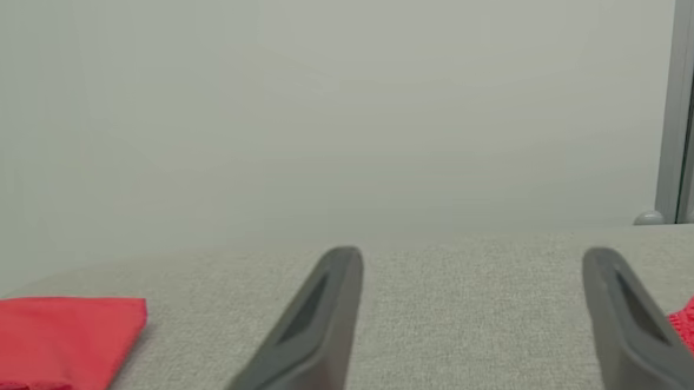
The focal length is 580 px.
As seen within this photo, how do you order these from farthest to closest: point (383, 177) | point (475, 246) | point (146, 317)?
1. point (383, 177)
2. point (475, 246)
3. point (146, 317)

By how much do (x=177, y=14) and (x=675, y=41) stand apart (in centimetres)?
57.2

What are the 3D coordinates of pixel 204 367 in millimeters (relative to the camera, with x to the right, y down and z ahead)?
(-76, 96, 340)

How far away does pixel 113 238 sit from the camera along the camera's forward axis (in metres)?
0.868

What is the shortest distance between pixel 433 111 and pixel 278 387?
0.651 metres

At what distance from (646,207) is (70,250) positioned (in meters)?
0.785

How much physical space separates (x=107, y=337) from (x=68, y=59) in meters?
0.512

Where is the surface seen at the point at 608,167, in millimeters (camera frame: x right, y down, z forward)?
(329, -36, 685)

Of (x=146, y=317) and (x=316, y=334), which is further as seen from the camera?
(x=146, y=317)

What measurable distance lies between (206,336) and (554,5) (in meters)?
0.503

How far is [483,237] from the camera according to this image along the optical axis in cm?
44.1

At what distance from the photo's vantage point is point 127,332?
36.5 centimetres

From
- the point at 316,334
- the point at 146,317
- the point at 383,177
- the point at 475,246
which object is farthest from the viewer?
the point at 383,177

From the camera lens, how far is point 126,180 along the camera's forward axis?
82.7 cm

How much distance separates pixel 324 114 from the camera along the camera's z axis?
0.735 m

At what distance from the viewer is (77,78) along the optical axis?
0.780 metres

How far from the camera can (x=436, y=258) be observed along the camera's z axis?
1.363 ft

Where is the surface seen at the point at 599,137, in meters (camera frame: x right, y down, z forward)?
(0.309, -0.073, 0.671)

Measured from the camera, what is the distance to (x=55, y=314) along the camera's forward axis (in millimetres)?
370

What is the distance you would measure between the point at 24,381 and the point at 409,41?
1.662 ft

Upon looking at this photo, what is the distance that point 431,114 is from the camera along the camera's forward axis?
2.316 ft

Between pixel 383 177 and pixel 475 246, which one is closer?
pixel 475 246

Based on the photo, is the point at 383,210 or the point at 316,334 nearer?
the point at 316,334
